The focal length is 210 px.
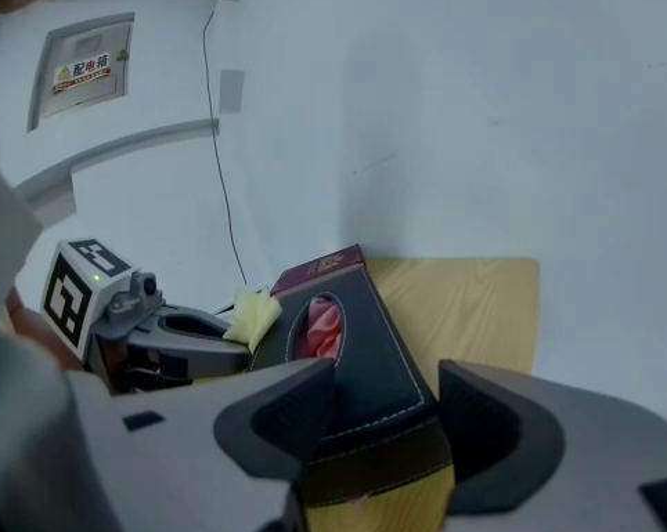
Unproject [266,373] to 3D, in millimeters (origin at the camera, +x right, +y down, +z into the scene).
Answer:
(-29, 44, 83)

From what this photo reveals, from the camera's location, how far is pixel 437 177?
0.339 metres

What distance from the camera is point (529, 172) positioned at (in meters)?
0.213

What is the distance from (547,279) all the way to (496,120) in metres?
0.287

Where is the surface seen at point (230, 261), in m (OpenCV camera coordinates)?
(-0.482, -0.017, 0.966)

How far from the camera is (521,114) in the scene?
186 millimetres

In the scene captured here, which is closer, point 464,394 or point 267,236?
point 464,394

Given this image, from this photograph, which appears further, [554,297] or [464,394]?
[554,297]

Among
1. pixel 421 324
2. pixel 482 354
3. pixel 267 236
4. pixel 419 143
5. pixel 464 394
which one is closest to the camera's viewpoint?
pixel 464 394

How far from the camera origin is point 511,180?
24.1 centimetres

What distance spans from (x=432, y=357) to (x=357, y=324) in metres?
0.128

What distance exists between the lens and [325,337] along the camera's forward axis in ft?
0.480

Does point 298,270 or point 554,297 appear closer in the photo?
point 554,297

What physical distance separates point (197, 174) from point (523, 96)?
3.597 feet

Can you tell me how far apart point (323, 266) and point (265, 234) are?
2.079 ft

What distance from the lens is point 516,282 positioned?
231 mm

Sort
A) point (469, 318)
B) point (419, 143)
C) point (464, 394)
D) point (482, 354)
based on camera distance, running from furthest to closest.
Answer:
1. point (419, 143)
2. point (469, 318)
3. point (482, 354)
4. point (464, 394)

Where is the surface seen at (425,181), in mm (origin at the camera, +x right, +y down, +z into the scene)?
(175, -167, 362)

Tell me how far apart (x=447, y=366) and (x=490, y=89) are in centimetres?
39.3

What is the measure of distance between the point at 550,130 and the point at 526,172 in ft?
0.247

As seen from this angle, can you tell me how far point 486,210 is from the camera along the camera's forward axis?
0.293m

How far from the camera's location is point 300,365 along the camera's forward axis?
9.4 centimetres

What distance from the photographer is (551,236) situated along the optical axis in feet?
0.718
